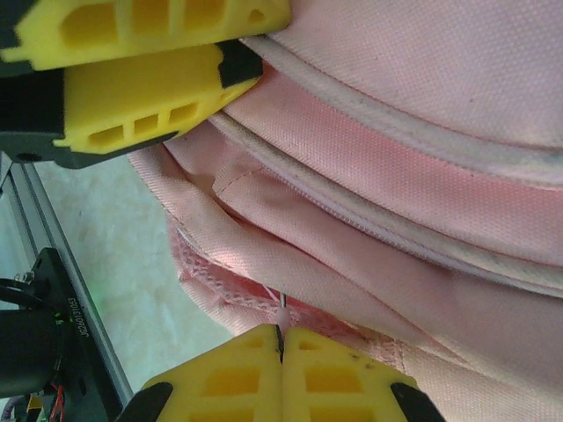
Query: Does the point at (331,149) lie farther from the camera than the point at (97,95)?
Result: yes
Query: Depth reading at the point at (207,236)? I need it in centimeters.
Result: 11.4
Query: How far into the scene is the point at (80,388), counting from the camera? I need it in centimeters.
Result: 25.1
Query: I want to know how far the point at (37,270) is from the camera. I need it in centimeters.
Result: 33.1
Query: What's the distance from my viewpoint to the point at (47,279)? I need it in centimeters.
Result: 31.4
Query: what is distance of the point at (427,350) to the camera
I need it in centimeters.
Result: 9.8
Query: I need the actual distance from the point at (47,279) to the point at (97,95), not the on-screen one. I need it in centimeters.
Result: 30.9
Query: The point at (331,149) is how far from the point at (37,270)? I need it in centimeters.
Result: 35.0
